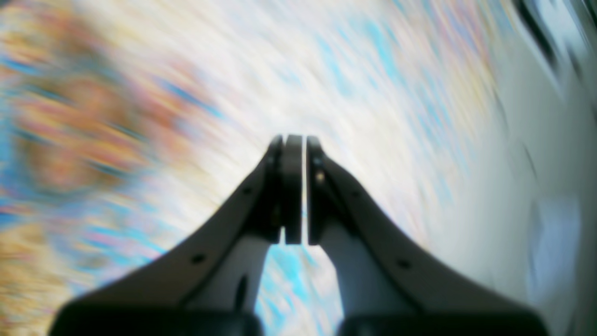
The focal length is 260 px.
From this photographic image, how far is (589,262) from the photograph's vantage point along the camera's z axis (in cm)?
57.5

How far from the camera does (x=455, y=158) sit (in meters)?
0.36

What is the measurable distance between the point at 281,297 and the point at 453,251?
0.27 metres

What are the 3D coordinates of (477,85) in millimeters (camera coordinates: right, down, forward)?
(260, -121, 369)

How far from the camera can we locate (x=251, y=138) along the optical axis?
0.24 metres

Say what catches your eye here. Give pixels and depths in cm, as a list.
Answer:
- blurred cloth (140, 93): 20.0 cm

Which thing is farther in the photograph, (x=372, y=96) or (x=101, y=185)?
(x=372, y=96)

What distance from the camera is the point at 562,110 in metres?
0.48

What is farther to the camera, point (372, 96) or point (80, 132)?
point (372, 96)

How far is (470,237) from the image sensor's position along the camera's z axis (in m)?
0.39

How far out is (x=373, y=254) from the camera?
60mm

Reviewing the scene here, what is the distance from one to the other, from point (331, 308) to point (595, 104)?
0.72 meters

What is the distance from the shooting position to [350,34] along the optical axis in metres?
0.27

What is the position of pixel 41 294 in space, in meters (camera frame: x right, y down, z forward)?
(-0.189, 0.092, 0.184)

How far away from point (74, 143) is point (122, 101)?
0.05 metres

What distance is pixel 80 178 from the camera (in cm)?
18.8

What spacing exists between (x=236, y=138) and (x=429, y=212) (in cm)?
27.5

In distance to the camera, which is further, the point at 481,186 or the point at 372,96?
the point at 481,186
